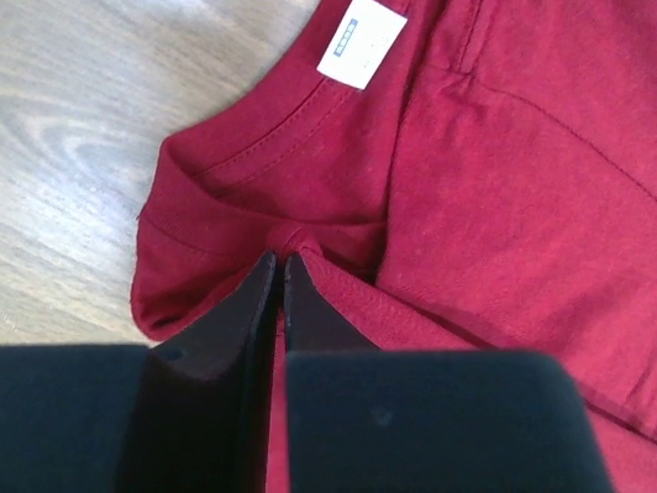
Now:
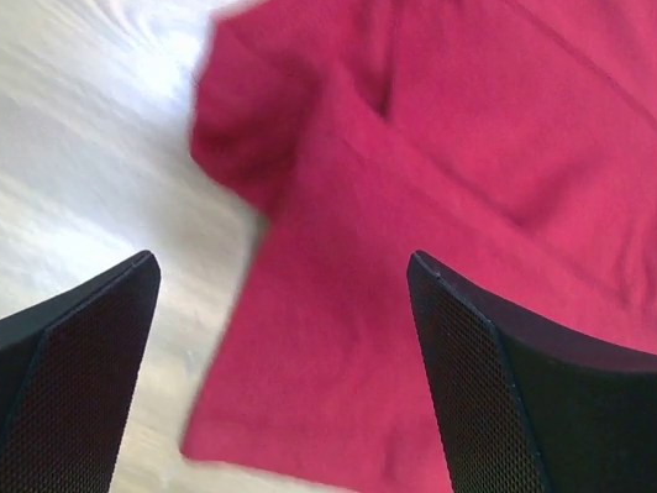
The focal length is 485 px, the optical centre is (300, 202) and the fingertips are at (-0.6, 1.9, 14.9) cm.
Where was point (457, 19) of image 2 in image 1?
[477, 140]
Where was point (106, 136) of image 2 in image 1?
[35, 285]
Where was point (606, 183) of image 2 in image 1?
[634, 311]
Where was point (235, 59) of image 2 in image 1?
[188, 199]
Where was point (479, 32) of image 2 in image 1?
[504, 154]
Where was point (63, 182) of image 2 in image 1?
out of view
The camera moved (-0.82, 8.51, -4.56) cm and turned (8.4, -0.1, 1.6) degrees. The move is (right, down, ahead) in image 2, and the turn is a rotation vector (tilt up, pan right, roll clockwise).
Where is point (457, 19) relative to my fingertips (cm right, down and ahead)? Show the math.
Match in image 1: (477, 140)
Lens distortion: small
Corrected for the turn = (477, 140) rotated by (-8.4, 0.1, -1.6) degrees = (476, 207)
Shift in y = 207 - 19 = 188 px
Pixels from centre = 207 - 202 = 5 px
Depth = (focal length * move down - pixels from centre * move ahead) / shift = (485 * 8.51 - 5 * (-4.56)) / 188 = (4127.35 - (-22.8)) / 188 = 4150.15 / 188 = 22.1 cm
Right of the camera = (x - centre x) * depth / focal length = (457 - 300) * 22.1 / 485 = 7.2 cm
Down from the camera = (y - centre y) * depth / focal length = (19 - 202) * 22.1 / 485 = -8.3 cm
Offset = (right, down, depth) - fingertips = (7.2, -8.3, 22.1) - (-0.6, 1.9, 14.9) = (7.8, -10.2, 7.2) cm
Would closing now pinch that exact spot? no
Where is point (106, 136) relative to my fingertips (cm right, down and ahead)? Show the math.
Match in image 1: (35, 285)
Lens distortion: small
Corrected for the turn = (35, 285) rotated by (-8.4, 0.1, -1.6) degrees = (30, 368)
Shift in y = 368 - 136 = 232 px
Pixels from centre = 368 - 202 = 166 px
Depth = (focal length * move down - pixels from centre * move ahead) / shift = (485 * 8.51 - 166 * (-4.56)) / 232 = (4127.35 - (-756.96)) / 232 = 4884.31 / 232 = 21.1 cm
Right of the camera = (x - centre x) * depth / focal length = (106 - 300) * 21.1 / 485 = -8.4 cm
Down from the camera = (y - centre y) * depth / focal length = (136 - 202) * 21.1 / 485 = -2.9 cm
Offset = (right, down, depth) - fingertips = (-8.4, -2.9, 21.1) - (-0.6, 1.9, 14.9) = (-7.8, -4.8, 6.2) cm
Would closing now pinch that exact spot? no
